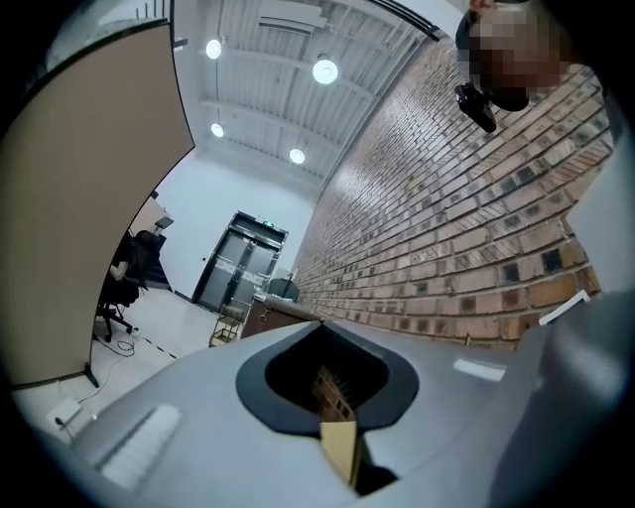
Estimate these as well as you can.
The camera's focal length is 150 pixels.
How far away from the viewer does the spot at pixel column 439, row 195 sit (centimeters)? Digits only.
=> 49.6
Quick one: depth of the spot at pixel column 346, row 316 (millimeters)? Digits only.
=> 811
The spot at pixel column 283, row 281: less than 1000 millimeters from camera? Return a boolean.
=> false
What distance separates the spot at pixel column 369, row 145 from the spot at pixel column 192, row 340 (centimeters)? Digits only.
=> 392.2
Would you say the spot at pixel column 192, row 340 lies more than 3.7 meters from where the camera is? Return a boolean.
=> false
